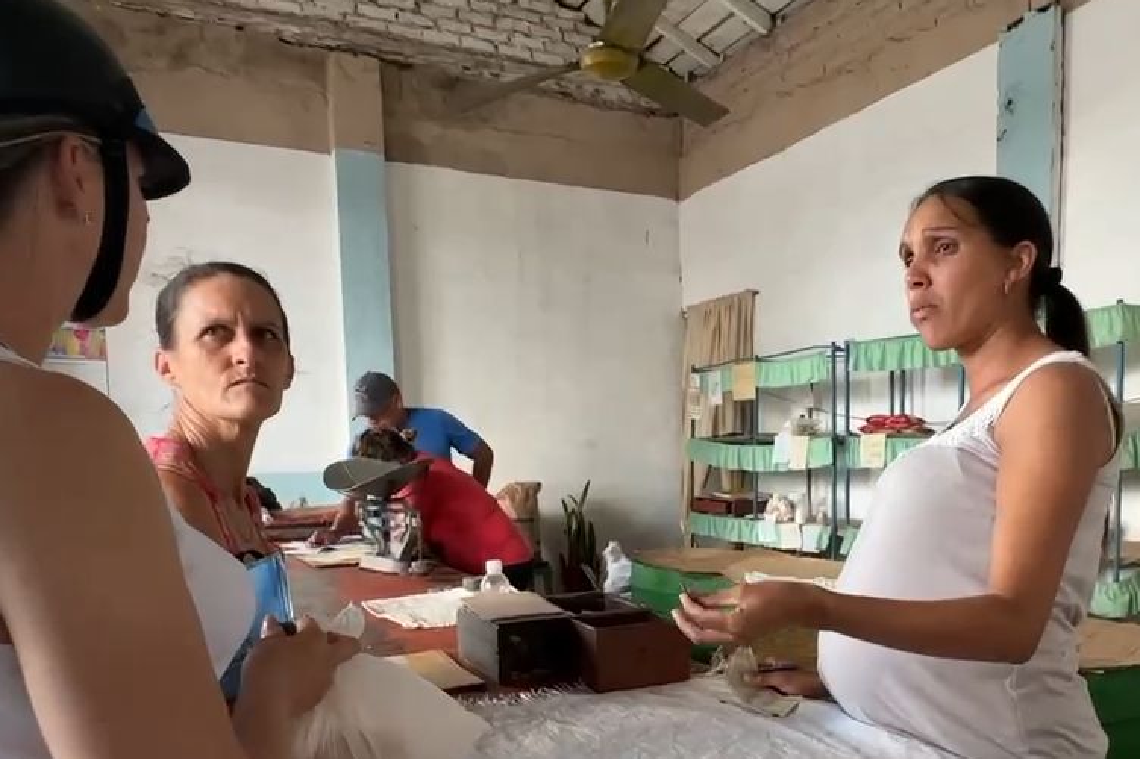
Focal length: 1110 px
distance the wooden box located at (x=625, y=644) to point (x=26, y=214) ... 107cm.
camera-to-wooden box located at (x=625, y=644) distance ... 186cm.
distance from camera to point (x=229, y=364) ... 207cm.
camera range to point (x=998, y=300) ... 178cm.
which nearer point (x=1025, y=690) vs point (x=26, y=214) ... Point (x=26, y=214).
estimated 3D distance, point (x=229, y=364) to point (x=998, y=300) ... 138cm.
